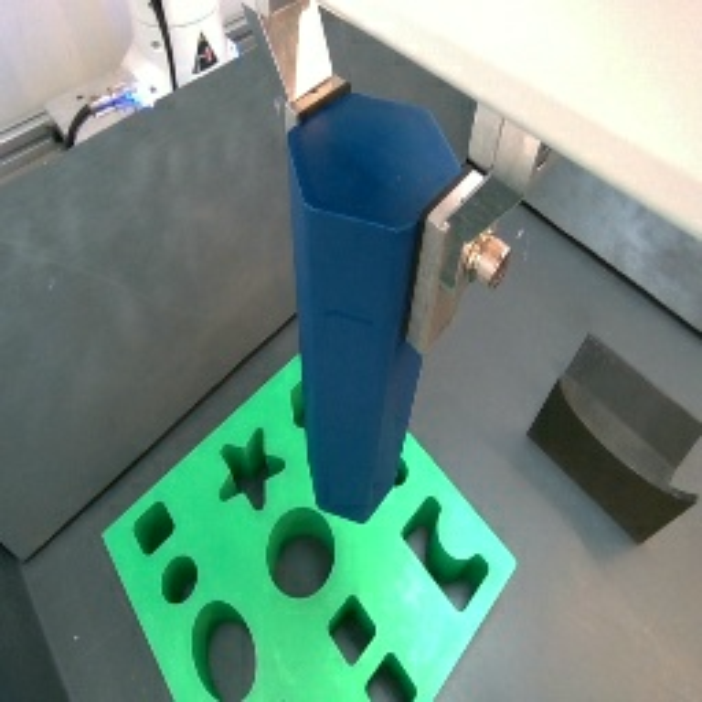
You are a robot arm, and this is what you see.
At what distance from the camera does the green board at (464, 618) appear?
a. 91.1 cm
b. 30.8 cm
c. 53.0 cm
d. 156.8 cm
b. 30.8 cm
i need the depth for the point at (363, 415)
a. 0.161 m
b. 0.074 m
a. 0.161 m
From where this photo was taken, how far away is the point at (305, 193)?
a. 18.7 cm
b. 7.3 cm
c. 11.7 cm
c. 11.7 cm
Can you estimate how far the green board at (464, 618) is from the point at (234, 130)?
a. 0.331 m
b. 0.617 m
a. 0.331 m
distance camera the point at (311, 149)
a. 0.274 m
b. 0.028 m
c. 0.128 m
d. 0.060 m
c. 0.128 m
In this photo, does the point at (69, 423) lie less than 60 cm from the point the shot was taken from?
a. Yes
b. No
a. Yes
